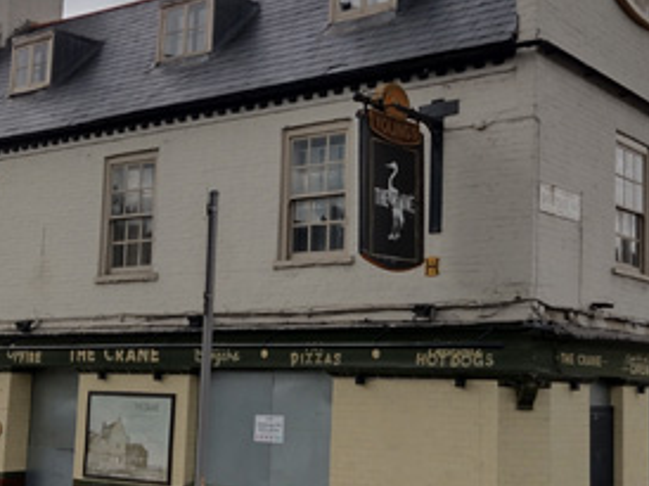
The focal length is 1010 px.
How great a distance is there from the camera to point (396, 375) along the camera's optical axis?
12478 mm

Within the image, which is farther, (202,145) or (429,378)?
(202,145)

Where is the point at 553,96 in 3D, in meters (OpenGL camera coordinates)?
(2.85, 1.83, -12.47)

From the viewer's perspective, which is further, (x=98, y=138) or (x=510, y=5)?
(x=98, y=138)

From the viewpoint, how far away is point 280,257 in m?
14.0

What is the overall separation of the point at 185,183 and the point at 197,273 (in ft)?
4.67

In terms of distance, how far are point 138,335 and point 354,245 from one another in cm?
399

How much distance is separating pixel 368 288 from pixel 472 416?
2.24m

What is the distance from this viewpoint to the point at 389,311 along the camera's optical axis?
12701 millimetres

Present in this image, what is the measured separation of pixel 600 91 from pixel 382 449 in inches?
222

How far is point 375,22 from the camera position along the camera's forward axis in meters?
14.3

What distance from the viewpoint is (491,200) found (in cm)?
1216

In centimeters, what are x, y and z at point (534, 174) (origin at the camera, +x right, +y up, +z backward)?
(250, 82, -1194)

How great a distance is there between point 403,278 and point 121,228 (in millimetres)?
5608

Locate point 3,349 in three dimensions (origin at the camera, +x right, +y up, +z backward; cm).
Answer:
(-530, -177, -1715)

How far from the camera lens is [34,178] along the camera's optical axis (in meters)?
17.6

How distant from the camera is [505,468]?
11.5 meters

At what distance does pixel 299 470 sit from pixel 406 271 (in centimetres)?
314

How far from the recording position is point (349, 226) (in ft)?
43.9

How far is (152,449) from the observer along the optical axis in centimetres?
1513

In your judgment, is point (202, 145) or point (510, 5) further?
point (202, 145)
